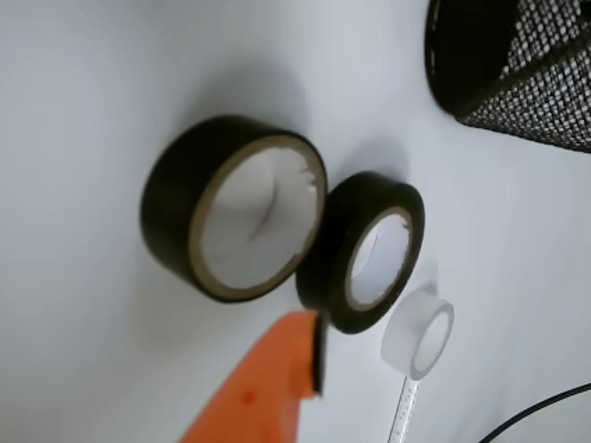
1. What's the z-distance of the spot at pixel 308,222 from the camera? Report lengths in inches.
5.4 in
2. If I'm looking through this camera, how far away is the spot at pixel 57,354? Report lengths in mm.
117 mm
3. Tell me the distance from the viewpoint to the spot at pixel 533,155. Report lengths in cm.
32.0 cm
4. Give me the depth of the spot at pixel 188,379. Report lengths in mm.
149 mm
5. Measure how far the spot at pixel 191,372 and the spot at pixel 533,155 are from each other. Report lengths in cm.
27.9 cm
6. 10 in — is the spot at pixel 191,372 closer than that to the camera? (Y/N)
Y
